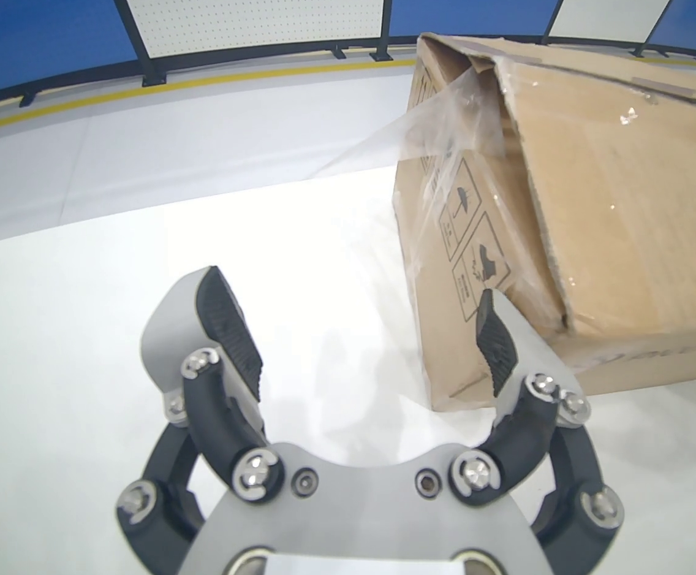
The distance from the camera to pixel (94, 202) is 1.19 meters.
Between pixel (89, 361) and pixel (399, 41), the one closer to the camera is pixel (89, 361).
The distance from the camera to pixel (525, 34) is 2.09 meters.
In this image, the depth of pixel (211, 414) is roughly 0.07 meters.
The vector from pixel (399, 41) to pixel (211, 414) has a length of 2.64 meters.
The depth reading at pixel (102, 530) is 0.19 meters.
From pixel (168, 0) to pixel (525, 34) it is 2.54 meters.
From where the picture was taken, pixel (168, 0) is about 1.43 meters away.
